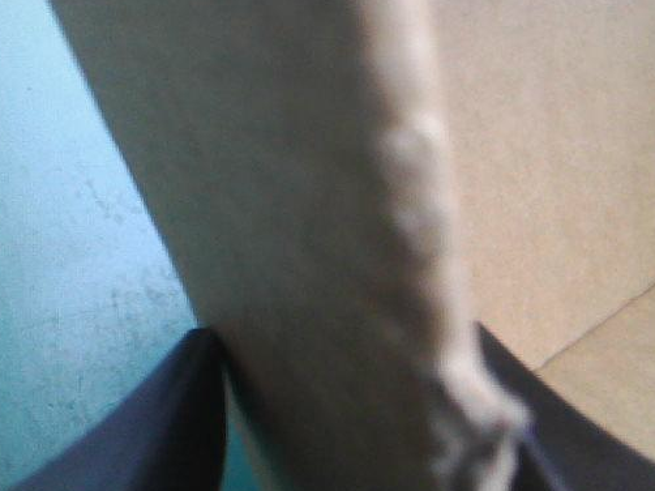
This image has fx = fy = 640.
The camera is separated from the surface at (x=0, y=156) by 39 centimeters.
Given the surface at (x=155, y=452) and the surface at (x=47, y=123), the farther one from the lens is the surface at (x=47, y=123).
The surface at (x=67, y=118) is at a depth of 41 centimeters.
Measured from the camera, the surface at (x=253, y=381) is 11 centimeters away.
